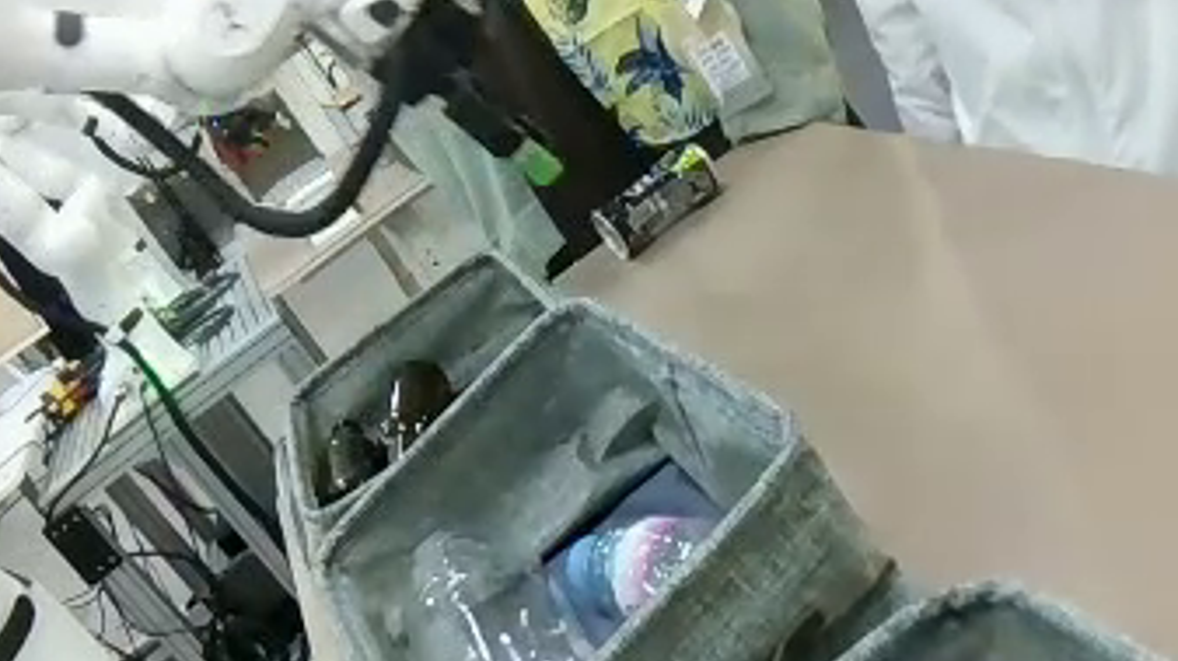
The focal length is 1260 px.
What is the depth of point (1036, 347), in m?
0.64
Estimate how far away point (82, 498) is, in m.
2.19
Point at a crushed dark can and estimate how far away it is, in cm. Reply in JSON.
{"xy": [651, 204], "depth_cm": 108.9}
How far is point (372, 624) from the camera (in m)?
0.68
